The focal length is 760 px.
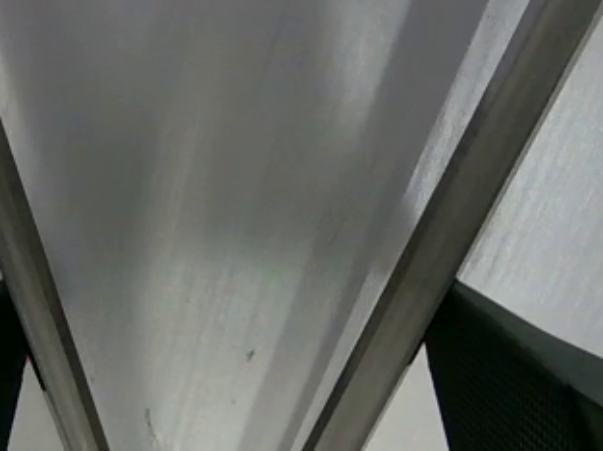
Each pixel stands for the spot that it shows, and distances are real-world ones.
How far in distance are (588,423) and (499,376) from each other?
0.090 ft

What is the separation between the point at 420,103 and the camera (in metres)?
0.141

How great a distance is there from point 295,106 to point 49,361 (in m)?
0.072

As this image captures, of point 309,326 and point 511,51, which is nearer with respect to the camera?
point 511,51

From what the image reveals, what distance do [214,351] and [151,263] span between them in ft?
0.082

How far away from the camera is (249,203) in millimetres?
145

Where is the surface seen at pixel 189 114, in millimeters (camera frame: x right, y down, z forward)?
(-20, -20, 136)

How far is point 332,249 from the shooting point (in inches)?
6.00

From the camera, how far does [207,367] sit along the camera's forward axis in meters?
0.162

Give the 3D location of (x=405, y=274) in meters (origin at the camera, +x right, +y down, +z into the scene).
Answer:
(0.021, 0.010, 0.157)

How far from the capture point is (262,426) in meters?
0.171

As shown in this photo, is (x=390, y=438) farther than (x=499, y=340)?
Yes

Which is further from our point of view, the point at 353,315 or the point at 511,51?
the point at 353,315

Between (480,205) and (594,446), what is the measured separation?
0.235ft

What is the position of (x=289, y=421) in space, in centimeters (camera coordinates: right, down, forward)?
(-0.3, 4.4, 17.1)

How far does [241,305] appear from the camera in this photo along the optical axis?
0.511ft

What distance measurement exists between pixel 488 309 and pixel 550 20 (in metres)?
0.053

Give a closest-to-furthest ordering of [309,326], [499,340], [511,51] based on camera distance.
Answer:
[499,340]
[511,51]
[309,326]

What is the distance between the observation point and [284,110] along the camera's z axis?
13.8 cm

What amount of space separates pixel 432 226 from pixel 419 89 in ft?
0.094

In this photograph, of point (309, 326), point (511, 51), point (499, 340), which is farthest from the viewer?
point (309, 326)

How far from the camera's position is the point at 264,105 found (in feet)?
0.449

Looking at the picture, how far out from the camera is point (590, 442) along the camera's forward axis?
0.087 m
